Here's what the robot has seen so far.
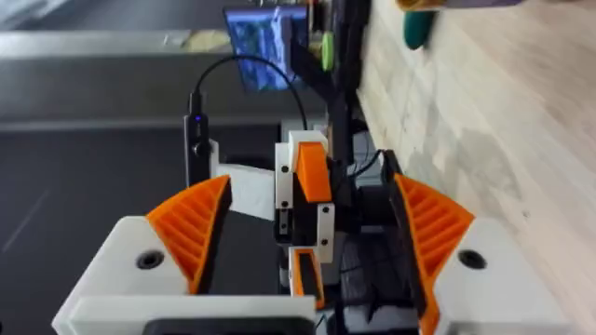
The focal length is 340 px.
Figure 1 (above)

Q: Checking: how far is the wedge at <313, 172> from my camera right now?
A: 1.0 feet.
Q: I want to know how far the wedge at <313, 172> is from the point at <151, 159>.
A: 10.9 feet.
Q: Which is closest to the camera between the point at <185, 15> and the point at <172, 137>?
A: The point at <185, 15>.
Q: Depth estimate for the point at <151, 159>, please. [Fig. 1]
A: 10.7 feet.
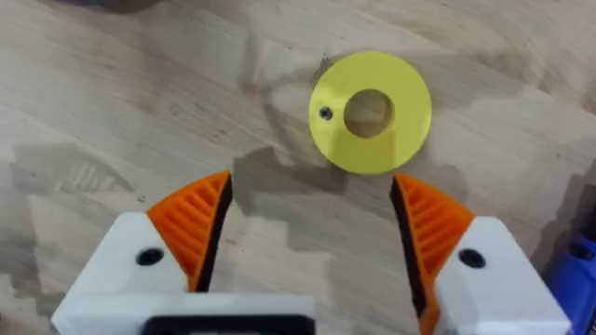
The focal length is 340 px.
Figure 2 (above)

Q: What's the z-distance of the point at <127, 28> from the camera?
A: 0.9 feet.
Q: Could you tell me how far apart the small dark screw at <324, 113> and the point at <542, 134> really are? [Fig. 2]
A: 0.5 feet.
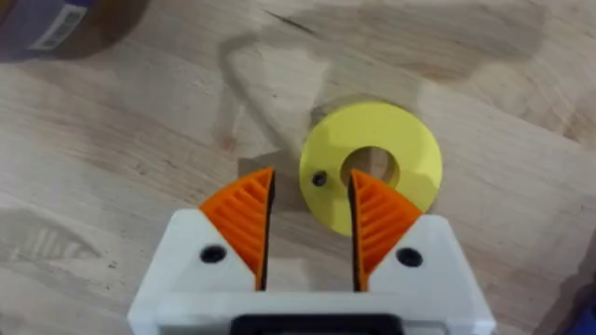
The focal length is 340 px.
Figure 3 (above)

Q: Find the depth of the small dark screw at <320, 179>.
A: 0.7 feet.
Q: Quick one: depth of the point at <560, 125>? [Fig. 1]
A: 0.8 feet.
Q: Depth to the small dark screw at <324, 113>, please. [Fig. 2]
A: 0.8 feet.
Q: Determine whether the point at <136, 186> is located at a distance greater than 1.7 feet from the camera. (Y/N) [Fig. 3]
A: N.
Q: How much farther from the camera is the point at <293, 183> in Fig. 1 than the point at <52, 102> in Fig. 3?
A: 0.5 feet.
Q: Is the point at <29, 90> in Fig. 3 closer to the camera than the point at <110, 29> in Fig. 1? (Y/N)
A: Y.
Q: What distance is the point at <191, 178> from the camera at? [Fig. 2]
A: 0.9 feet.
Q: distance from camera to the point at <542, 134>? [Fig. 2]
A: 0.8 feet.
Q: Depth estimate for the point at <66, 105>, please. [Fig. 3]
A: 0.7 feet.
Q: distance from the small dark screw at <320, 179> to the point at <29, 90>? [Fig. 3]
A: 0.7 feet.
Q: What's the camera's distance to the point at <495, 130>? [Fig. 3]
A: 0.7 feet.
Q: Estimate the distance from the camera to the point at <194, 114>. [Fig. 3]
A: 0.7 feet.
